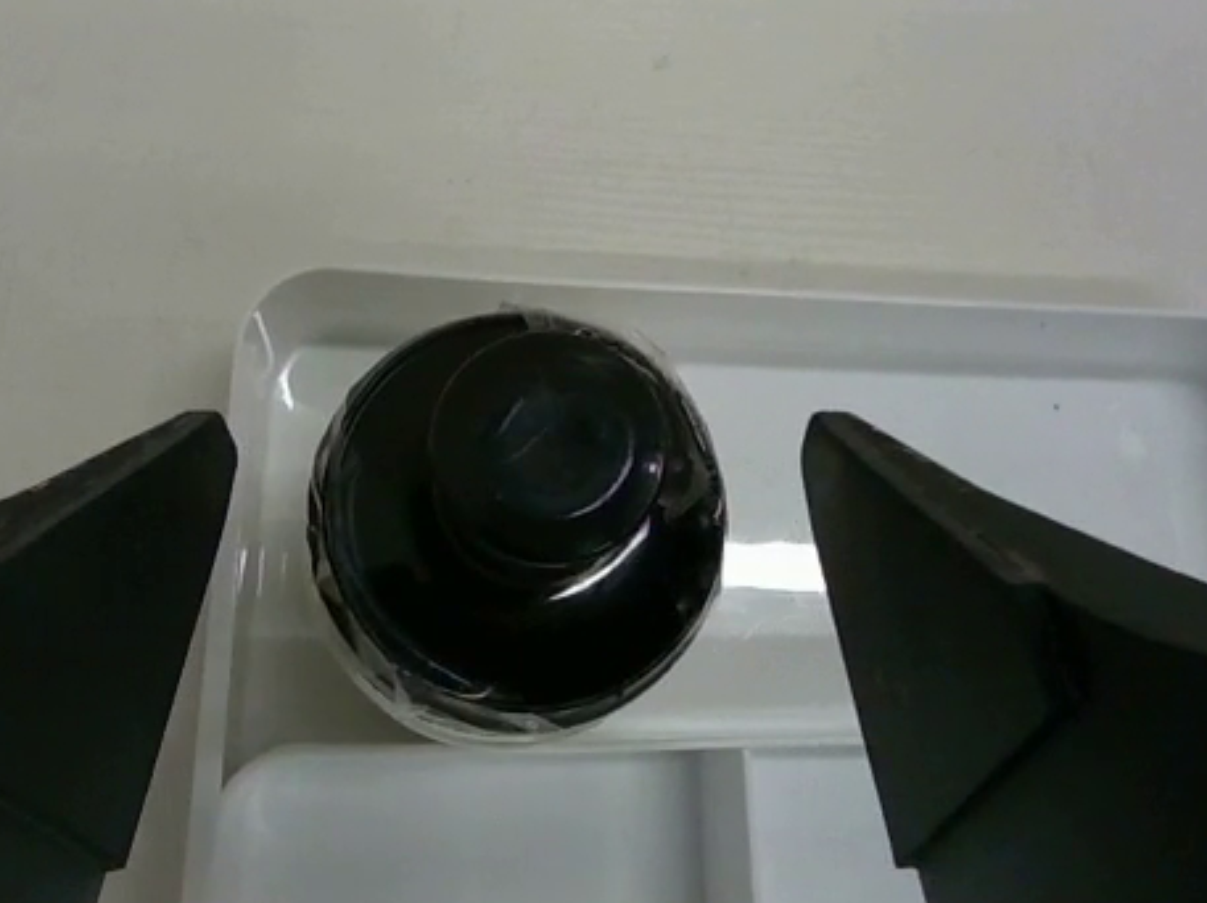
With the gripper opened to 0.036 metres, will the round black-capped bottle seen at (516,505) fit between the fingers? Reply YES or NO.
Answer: NO
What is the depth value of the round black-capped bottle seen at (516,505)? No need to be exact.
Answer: approx. 10 centimetres
